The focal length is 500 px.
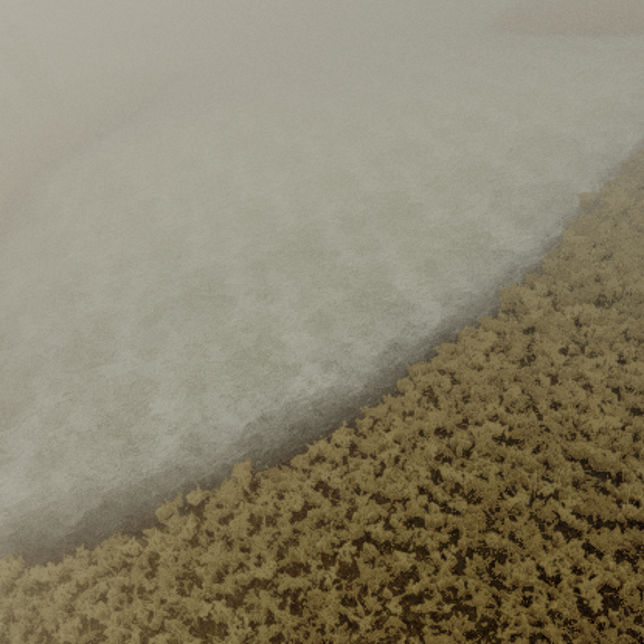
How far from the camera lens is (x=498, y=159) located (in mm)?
27478

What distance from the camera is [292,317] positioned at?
18899mm

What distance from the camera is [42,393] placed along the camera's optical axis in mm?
16940

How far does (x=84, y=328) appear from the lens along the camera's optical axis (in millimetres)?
19805

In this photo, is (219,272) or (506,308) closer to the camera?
(506,308)

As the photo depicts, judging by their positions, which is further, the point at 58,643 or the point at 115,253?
the point at 115,253

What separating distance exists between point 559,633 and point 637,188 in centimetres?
1809

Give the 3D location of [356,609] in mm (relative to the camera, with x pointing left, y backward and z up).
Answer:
(-670, -10434, -6023)

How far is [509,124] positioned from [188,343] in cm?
2414

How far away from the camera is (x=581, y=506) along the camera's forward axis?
11499 mm

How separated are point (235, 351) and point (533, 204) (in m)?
14.9

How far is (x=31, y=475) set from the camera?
1420 centimetres

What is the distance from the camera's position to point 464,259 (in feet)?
66.8

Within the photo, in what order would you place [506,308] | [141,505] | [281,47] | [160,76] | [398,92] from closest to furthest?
[141,505], [506,308], [398,92], [160,76], [281,47]

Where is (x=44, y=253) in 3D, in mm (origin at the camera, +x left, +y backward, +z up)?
(15074, -25576, 3707)

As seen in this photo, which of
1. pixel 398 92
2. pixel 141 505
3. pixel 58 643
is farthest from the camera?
pixel 398 92

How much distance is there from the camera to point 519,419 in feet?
44.4

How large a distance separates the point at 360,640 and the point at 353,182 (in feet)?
74.9

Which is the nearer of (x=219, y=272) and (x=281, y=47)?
(x=219, y=272)

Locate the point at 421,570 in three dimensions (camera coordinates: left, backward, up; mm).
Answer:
(-2040, -10628, -5234)
